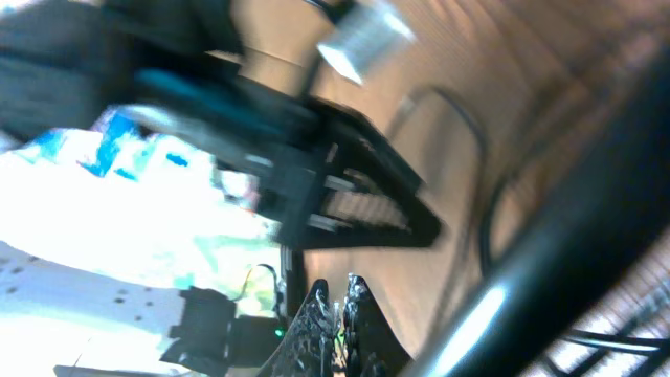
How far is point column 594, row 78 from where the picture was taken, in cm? Looks like 16.5 cm.
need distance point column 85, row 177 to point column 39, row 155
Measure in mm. It comes to 112 mm.
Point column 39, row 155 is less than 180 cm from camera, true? yes
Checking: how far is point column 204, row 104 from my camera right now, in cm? It's roughly 19.0 cm from the lens.
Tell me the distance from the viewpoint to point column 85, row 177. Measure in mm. Roughly 937 mm.
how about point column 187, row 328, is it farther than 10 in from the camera yes
